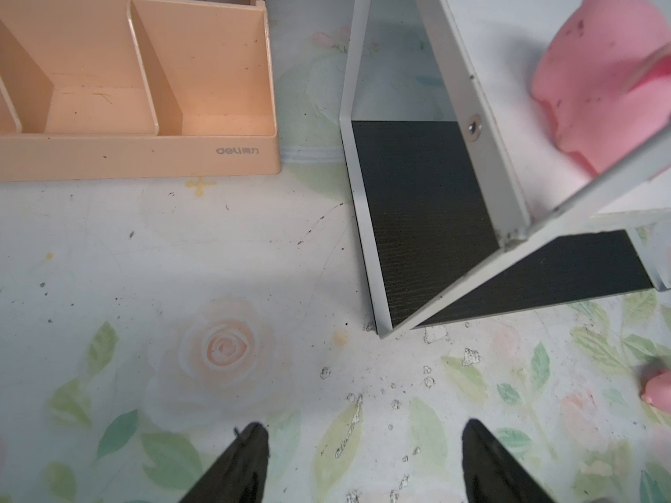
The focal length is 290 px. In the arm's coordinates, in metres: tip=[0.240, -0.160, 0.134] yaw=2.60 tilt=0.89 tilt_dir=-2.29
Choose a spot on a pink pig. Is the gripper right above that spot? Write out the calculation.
Pink pig: pixel (618, 75)
Going straight down, the gripper lands at: (325, 408)
Offset right in the picture ≈ 0.047 m
Offset up in the picture ≈ 0.074 m
Picture right, in the arm's axes = (cos(yaw), sin(yaw)) = (cos(2.60), sin(2.60)) = (-0.857, 0.516)
Picture up, in the arm's axes = (-sin(yaw), cos(yaw)) = (-0.516, -0.857)
Move = offset right * picture right + offset up * picture up = 0.047 * (-0.857, 0.516) + 0.074 * (-0.516, -0.857) = (-0.078, -0.039) m
New position = tip + move = (0.240, -0.160) + (-0.078, -0.039) = (0.162, -0.199) m
Distance to move = sqrt((-0.078)^2 + (-0.039)^2) = 0.087 m
Lined up (within 0.02 m)? 0.087 >= 0.02, so no
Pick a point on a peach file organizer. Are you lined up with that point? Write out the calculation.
Peach file organizer: pixel (102, 84)
Going straight down, the gripper lands at: (325, 408)
Offset right in the picture ≈ -0.180 m
Offset up in the picture ≈ 0.210 m
Picture right, in the arm's axes = (cos(yaw), sin(yaw)) = (cos(2.60), sin(2.60)) = (-0.857, 0.516)
Picture up, in the arm's axes = (-sin(yaw), cos(yaw)) = (-0.516, -0.857)
Move = offset right * picture right + offset up * picture up = -0.180 * (-0.857, 0.516) + 0.210 * (-0.516, -0.857) = (0.046, -0.273) m
New position = tip + move = (0.240, -0.160) + (0.046, -0.273) = (0.286, -0.433) m
Distance to move = sqrt(0.046^2 + (-0.273)^2) = 0.277 m
Lined up (within 0.02 m)? 0.277 >= 0.02, so no
